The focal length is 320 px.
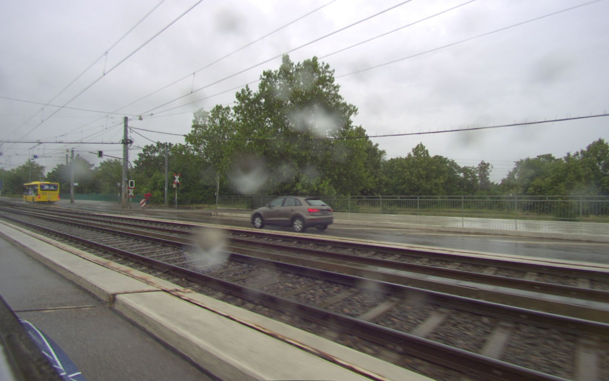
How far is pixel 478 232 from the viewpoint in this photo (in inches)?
539

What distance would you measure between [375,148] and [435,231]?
34.3 m

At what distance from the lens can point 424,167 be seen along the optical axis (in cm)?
4721

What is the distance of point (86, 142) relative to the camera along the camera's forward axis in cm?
3598

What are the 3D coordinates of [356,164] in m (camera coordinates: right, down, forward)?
(5.15, -2.21, 29.01)

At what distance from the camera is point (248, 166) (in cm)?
2783

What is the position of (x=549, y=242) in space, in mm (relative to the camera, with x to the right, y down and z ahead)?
(9496, 1954, 12016)

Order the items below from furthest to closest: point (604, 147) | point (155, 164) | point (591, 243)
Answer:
point (155, 164) > point (604, 147) > point (591, 243)

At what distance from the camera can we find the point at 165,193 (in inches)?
1819

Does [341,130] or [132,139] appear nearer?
[341,130]

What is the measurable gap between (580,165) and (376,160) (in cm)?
2205

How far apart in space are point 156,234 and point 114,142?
104ft

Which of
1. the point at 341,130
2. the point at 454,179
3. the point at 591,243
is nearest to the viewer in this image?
the point at 591,243

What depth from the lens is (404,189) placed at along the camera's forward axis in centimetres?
4562

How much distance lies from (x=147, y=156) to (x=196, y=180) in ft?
111

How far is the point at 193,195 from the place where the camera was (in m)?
45.7

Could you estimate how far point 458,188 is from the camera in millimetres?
79871

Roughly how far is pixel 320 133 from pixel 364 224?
1128 cm

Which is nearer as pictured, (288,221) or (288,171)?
(288,221)

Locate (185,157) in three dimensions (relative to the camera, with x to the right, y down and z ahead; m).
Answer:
(-16.95, -4.54, 46.83)

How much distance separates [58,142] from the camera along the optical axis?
35303 mm

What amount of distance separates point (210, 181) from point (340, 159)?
26.0 metres

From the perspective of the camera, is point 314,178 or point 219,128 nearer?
point 314,178
